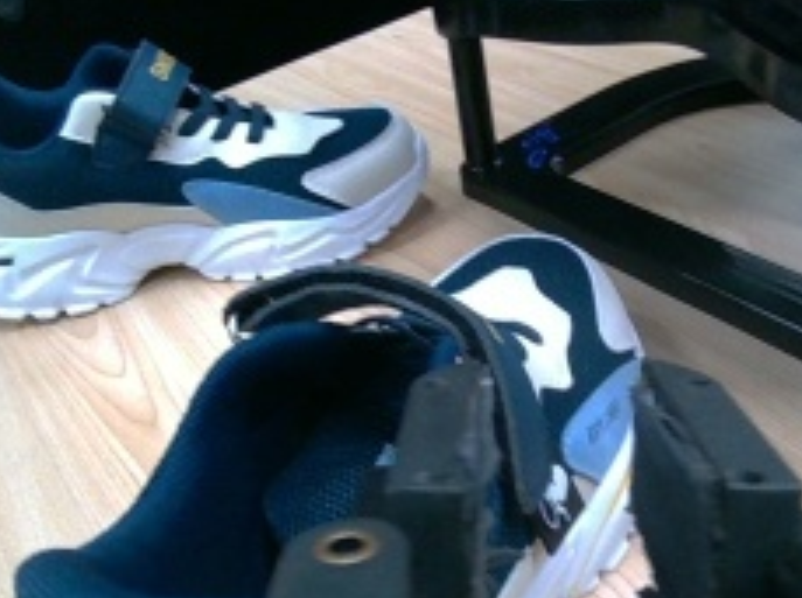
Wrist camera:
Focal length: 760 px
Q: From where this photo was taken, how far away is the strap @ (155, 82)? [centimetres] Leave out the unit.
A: 30.4
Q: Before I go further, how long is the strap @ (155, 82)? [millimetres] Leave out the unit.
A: 50
